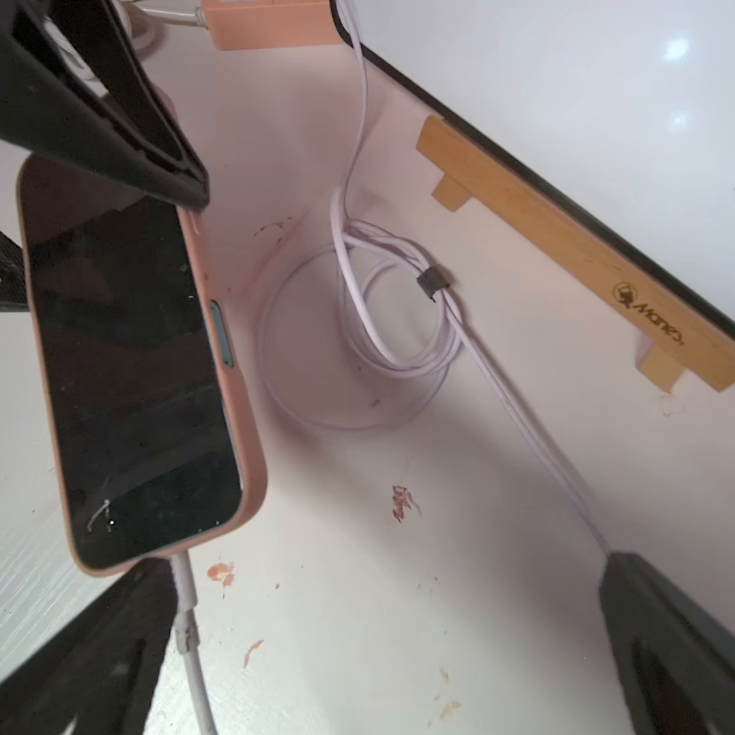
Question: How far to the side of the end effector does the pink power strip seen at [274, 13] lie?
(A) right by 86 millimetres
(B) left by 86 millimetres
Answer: (B)

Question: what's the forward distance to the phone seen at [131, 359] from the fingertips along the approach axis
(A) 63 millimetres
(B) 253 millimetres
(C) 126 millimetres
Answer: (A)

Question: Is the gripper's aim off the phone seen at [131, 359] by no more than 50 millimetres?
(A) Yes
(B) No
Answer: (B)

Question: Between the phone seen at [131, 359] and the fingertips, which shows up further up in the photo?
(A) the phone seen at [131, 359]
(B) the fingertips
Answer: (A)

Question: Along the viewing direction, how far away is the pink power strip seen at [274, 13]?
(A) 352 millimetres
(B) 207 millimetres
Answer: (A)

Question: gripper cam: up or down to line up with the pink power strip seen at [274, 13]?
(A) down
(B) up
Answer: (B)

